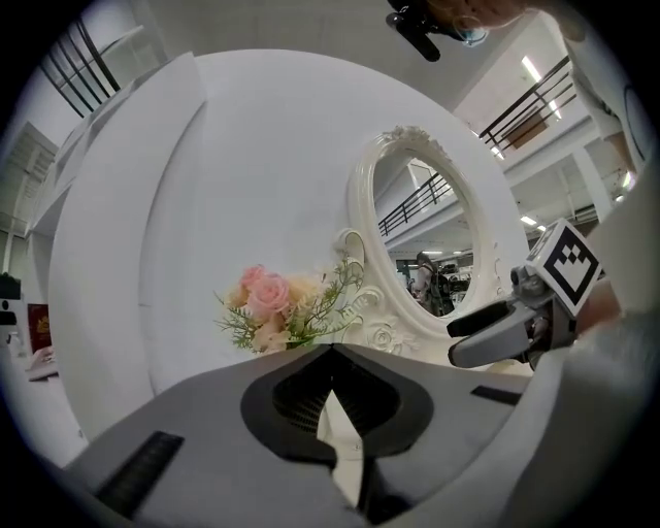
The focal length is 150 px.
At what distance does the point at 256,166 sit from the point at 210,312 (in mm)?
389

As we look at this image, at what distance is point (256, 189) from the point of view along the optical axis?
1.154 feet

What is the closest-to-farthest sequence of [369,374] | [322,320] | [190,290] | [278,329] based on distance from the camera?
1. [369,374]
2. [278,329]
3. [322,320]
4. [190,290]

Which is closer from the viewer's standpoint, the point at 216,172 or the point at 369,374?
the point at 369,374

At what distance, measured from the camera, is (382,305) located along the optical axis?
31.6 cm

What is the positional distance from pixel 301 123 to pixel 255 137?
16.3 centimetres

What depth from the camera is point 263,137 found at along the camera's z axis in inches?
15.01

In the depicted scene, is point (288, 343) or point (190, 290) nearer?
point (288, 343)

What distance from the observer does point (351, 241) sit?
321 millimetres

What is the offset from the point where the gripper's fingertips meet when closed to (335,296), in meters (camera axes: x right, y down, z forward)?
(0.000, -0.009, 0.095)

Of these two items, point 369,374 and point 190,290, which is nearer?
point 369,374

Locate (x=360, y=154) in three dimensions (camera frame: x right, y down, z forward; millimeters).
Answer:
(88, -315, 389)

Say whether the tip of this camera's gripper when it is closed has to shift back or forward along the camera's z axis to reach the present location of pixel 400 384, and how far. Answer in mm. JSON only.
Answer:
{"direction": "back", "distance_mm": 57}

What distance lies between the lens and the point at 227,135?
364mm

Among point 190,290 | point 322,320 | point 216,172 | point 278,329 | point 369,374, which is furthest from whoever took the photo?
point 216,172

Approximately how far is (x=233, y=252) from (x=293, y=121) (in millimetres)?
476

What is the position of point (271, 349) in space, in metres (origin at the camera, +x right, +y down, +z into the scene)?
(-0.068, 0.100, 0.162)

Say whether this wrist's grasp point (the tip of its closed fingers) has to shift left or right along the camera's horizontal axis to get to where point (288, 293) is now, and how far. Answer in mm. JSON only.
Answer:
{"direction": "left", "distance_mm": 49}

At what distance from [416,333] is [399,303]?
9.4 cm

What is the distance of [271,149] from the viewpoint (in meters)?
0.378

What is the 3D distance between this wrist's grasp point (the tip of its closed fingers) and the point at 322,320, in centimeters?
9.2

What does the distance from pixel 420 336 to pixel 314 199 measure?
0.425 metres

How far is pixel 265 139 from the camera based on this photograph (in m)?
0.381

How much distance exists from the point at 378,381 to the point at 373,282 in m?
0.268

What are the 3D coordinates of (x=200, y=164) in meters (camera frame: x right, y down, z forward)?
(-0.384, -0.295, 0.335)

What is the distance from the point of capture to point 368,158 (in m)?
0.371

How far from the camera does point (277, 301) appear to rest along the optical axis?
13.8 cm
